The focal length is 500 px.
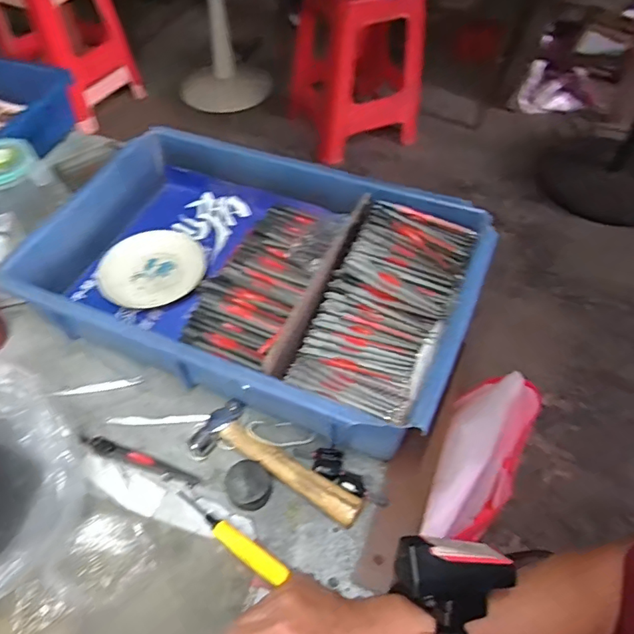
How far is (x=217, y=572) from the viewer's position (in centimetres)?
37.0

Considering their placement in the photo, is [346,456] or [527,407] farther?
[527,407]

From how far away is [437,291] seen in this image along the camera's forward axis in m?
0.52

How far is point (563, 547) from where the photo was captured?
1087 millimetres

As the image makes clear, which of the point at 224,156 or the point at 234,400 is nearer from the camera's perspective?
the point at 234,400

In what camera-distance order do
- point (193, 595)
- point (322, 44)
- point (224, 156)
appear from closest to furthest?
point (193, 595), point (224, 156), point (322, 44)

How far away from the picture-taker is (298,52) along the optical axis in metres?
1.91

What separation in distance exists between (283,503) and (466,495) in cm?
56.4

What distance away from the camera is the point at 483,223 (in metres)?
0.53

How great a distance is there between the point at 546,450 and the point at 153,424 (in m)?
0.97

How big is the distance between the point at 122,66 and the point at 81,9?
21.7cm

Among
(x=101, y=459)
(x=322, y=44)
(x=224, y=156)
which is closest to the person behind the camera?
(x=101, y=459)

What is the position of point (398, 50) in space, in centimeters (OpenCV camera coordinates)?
(27.0, -89.8, 183.3)

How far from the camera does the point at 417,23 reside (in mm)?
1690

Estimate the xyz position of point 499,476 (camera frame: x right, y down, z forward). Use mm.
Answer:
(315, 280, 890)

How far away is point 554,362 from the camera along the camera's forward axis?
1.29 metres

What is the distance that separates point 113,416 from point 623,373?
49.68 inches

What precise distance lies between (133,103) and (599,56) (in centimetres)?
196.9

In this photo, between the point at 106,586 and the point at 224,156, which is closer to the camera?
the point at 106,586

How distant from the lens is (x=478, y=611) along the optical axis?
0.32 metres

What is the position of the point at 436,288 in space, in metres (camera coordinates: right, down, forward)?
(0.117, -0.027, 0.517)

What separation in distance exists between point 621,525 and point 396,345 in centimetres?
85.0

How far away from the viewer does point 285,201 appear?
63.3 centimetres
